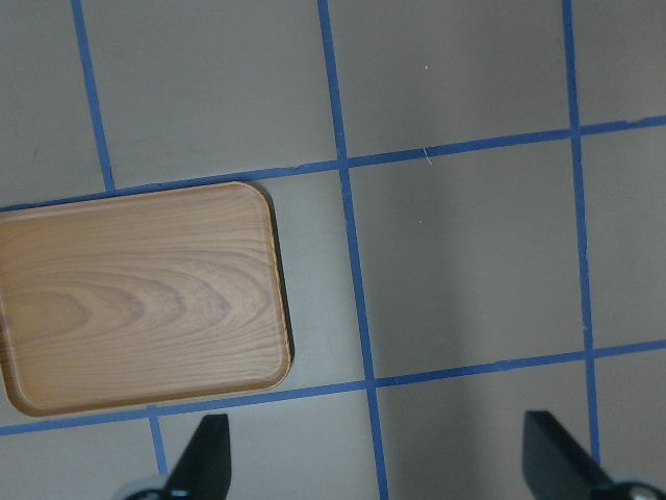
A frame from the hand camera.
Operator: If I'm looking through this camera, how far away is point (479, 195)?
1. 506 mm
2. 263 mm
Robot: 1.
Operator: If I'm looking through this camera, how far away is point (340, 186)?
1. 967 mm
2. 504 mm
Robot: 2.
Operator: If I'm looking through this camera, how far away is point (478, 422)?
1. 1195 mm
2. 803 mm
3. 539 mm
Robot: 3.
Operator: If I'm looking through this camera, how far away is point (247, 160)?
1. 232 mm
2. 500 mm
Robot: 2.
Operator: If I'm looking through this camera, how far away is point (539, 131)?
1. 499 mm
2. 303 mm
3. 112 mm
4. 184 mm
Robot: 1.
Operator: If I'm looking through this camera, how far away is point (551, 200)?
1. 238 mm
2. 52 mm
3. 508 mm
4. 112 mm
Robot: 3.
